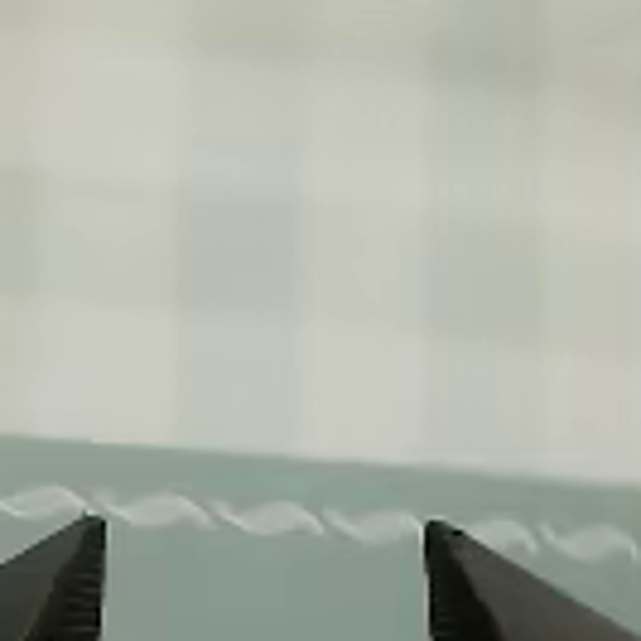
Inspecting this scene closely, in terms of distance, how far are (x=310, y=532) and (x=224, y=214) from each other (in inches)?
3.87

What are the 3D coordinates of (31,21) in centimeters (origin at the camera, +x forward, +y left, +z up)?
(34.0, 8.4, 8.7)

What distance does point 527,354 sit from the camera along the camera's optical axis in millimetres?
362

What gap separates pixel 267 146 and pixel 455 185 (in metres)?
0.059

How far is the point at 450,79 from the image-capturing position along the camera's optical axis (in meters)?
0.362

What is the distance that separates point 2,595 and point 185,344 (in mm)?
247

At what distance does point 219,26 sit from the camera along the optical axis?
350mm

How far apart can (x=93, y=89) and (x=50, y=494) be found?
11.9 centimetres

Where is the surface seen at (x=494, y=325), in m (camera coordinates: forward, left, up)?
(0.360, -0.054, -0.002)

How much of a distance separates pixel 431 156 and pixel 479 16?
0.046 m

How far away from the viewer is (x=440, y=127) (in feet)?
1.184

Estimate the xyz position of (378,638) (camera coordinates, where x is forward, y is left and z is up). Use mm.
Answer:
(344, -17, -96)

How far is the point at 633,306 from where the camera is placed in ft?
1.213

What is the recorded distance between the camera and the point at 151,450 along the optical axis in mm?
337

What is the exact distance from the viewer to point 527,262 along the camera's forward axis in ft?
1.193

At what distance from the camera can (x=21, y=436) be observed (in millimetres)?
330

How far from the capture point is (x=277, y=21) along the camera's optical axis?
1.156 ft

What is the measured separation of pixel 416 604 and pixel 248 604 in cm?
5.1
